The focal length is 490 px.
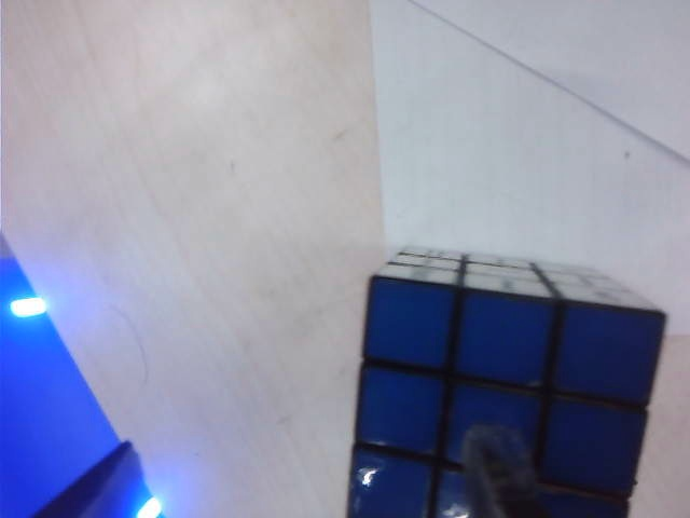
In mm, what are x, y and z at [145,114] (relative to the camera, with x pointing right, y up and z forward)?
(-71, 49, 170)

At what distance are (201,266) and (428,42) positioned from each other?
4.13 inches

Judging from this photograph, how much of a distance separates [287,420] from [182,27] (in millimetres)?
138

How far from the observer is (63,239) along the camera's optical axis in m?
0.186

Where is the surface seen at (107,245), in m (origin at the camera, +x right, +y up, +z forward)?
(-0.090, 0.004, 0.182)

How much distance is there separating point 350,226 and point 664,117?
0.094 metres

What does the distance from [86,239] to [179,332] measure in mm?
49

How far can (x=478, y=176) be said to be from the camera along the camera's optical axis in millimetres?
148

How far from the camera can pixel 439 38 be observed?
0.476 ft

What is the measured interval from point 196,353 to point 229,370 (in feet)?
0.046

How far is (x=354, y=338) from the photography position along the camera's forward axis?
165 mm

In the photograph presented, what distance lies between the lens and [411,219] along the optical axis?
6.07 inches

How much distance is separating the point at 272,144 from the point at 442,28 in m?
0.063

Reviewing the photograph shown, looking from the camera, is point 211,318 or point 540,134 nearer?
point 540,134

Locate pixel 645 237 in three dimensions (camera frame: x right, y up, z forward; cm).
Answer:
(8.4, 0.6, 14.0)

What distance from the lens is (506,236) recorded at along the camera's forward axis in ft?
0.490

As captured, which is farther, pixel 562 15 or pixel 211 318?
pixel 211 318

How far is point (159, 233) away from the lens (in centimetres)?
17.6

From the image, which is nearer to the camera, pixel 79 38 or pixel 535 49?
pixel 535 49

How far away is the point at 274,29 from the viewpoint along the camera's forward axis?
0.510ft

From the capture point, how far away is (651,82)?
13.5 centimetres
